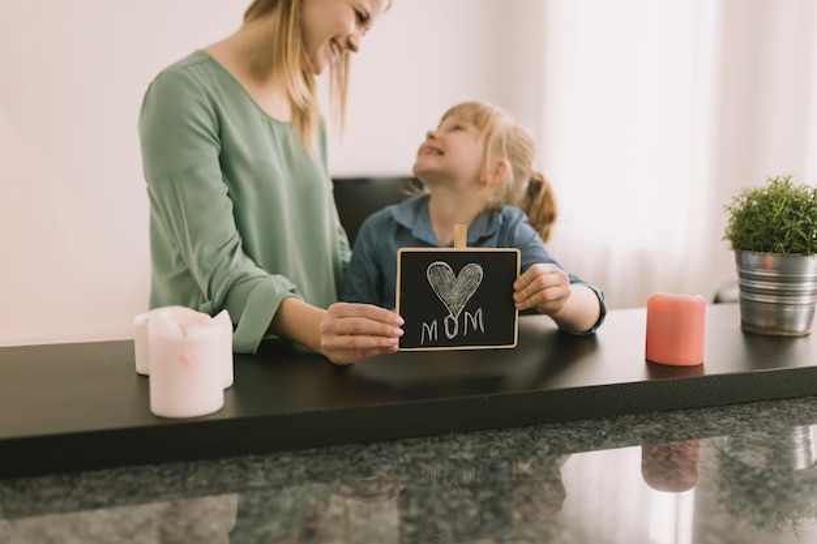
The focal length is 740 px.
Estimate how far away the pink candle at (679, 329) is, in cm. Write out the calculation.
Endpoints: (675, 294), (675, 366)
Actual span: about 9.7 cm
Span in the image = 366 - 294 = 72 px
Distance = focal length * actual span / span in the image = 740 * 9.7 / 72 = 99.7 cm
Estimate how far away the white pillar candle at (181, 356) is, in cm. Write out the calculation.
Endpoints: (185, 309), (185, 418)
Actual span: about 11.3 cm
Span in the image = 418 - 309 = 109 px
Distance = focal length * actual span / span in the image = 740 * 11.3 / 109 = 76.7 cm
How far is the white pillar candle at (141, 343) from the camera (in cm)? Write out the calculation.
Endpoints: (141, 313), (141, 375)
Actual span: about 7.6 cm
Span in the image = 375 - 313 = 62 px
Distance = focal length * actual span / span in the image = 740 * 7.6 / 62 = 90.7 cm
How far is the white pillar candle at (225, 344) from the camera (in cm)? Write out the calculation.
Endpoints: (221, 311), (232, 384)
Actual span: about 8.5 cm
Span in the image = sqrt((232 - 221)^2 + (384 - 311)^2) = 74 px
Distance = focal length * actual span / span in the image = 740 * 8.5 / 74 = 85.0 cm
